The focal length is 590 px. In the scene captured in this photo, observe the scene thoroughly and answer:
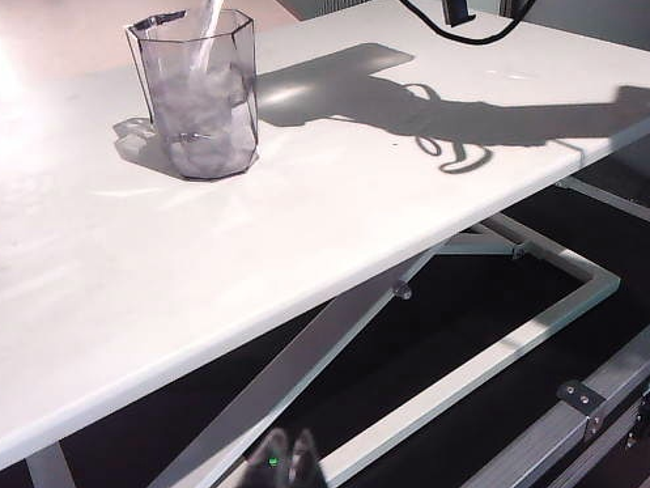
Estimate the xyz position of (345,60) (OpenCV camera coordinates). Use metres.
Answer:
(0.022, -0.197, 0.631)

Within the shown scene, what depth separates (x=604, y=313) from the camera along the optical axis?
2.069 ft

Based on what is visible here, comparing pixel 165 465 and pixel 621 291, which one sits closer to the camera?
pixel 165 465

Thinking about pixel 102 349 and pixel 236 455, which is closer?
pixel 102 349

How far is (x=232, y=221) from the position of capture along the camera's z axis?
0.387 m

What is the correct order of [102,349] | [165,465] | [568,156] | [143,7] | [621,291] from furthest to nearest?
[143,7] > [621,291] > [165,465] > [568,156] > [102,349]

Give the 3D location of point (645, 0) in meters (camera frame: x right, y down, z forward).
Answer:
(0.598, -0.454, 1.074)

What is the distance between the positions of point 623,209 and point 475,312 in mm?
314

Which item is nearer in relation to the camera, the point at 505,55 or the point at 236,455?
the point at 236,455

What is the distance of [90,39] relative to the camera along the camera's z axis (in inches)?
136.67

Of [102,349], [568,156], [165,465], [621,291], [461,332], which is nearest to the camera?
[102,349]

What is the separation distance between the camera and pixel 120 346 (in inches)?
11.82

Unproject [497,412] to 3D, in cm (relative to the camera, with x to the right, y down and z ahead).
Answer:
(15.5, 15.1, 53.7)

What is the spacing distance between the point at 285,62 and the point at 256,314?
402 mm

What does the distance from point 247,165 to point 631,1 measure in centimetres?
101.0

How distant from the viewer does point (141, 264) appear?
35.4 cm

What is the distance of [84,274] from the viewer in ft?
1.149

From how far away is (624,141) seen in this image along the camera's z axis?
456mm

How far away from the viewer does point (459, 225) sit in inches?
14.82

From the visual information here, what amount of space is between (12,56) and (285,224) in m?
3.509

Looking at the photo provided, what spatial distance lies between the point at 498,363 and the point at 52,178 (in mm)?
419

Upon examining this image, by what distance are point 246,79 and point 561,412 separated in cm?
39.4

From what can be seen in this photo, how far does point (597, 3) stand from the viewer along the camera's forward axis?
1.179m
